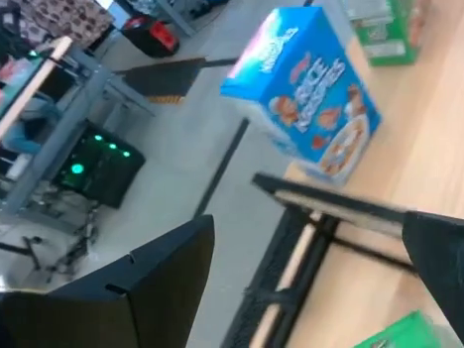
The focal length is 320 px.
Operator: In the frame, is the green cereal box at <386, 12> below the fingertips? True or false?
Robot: False.
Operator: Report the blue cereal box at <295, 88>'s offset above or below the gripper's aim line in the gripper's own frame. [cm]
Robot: Shift 3.6 centimetres up.
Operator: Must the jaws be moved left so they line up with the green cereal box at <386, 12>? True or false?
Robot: false
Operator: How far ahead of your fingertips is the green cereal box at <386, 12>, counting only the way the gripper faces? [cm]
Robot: Around 18.1 centimetres forward.
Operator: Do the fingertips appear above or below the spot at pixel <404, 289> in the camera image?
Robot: The fingertips appear above the spot at pixel <404, 289> in the camera image.
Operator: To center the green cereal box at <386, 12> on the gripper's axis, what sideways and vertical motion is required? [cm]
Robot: You'd move 7.4 centimetres right and 8.8 centimetres up.
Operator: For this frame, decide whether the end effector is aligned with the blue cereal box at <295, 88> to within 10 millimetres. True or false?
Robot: false
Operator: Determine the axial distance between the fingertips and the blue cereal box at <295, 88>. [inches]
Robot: Approximately 4.5 inches.
